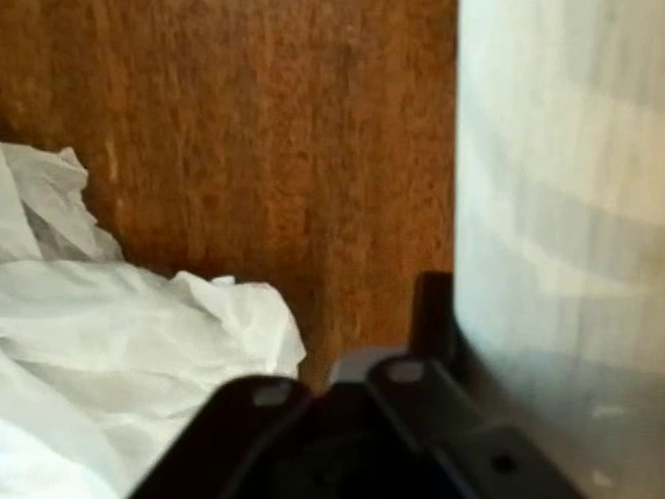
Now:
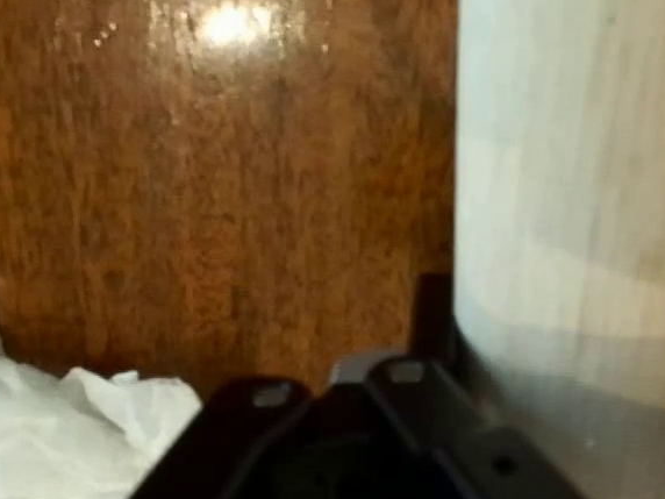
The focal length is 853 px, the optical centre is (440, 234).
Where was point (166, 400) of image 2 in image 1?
[258, 300]
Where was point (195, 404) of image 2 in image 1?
[280, 302]
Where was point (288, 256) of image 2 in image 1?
[350, 186]
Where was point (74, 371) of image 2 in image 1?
[181, 274]
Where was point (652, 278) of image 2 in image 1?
moved
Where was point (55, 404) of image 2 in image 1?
[169, 300]
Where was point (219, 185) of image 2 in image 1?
[294, 130]
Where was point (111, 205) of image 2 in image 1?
[207, 144]
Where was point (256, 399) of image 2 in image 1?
on the gripper
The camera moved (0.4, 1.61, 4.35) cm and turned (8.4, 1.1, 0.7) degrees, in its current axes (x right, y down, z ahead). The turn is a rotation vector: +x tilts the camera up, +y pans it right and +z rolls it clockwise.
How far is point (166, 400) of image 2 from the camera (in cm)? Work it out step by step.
Same point in image 1: (258, 300)
Lens distortion: small
With the camera's turn undone = (258, 300) rotated by (-8.4, -1.1, -0.7) degrees = (238, 431)
Parallax in x = 238 - 166 = 72 px
Pixels from centre = 238 - 440 = -202 px
Depth = (focal length * move right - pixels from centre * move ahead) / parallax = (853 * 0.4 - (-202) * 4.35) / 72 = (341.2 - (-878.7)) / 72 = 1219.9 / 72 = 16.9 cm
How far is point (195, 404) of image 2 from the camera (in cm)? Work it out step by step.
Same point in image 1: (280, 302)
Lens distortion: small
With the camera's turn undone = (280, 302) rotated by (-8.4, -1.1, -0.7) degrees = (261, 433)
Parallax in x = 261 - 195 = 66 px
Pixels from centre = 261 - 440 = -179 px
Depth = (focal length * move right - pixels from centre * move ahead) / parallax = (853 * 0.4 - (-179) * 4.35) / 66 = (341.2 - (-778.65)) / 66 = 1119.85 / 66 = 17.0 cm
